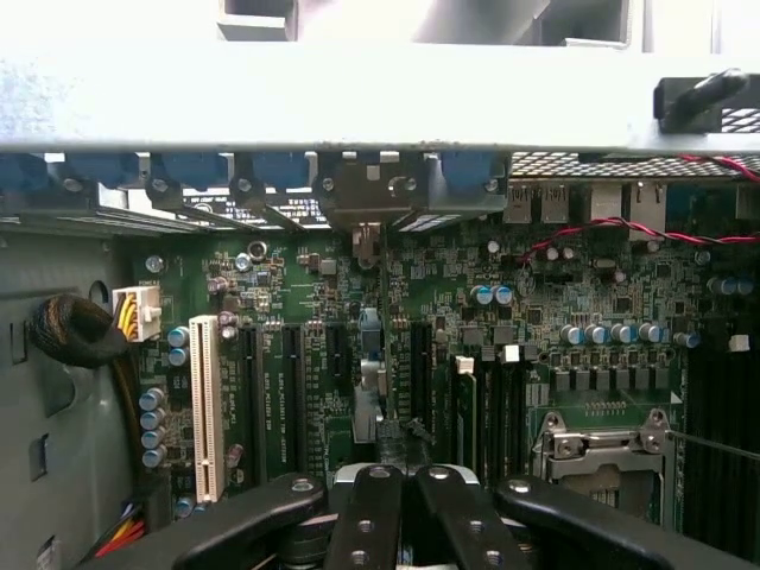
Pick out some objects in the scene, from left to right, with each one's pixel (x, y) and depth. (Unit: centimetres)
1. black cable bundle: [71, 330]; 16.2 cm
2. white power connector: [147, 298]; 20.8 cm
3. blue capacitor: [149, 420]; 21.6 cm
4. blue capacitor: [150, 400]; 21.7 cm
5. blue capacitor: [151, 438]; 21.7 cm
6. blue capacitor: [153, 457]; 21.8 cm
7. blue capacitor: [177, 356]; 21.6 cm
8. blue capacitor: [178, 337]; 21.6 cm
9. blue capacitor: [184, 507]; 22.1 cm
10. white expansion slot: [204, 362]; 21.2 cm
11. black RAM slot: [253, 460]; 22.7 cm
12. black RAM slot: [293, 358]; 22.2 cm
13. black RAM slot: [337, 347]; 22.3 cm
14. black RAM slot: [420, 347]; 22.5 cm
15. green computer motherboard: [482, 341]; 22.8 cm
16. blue capacitor: [483, 295]; 22.2 cm
17. black RAM slot: [498, 391]; 22.9 cm
18. blue capacitor: [502, 295]; 22.3 cm
19. black RAM slot: [515, 412]; 23.1 cm

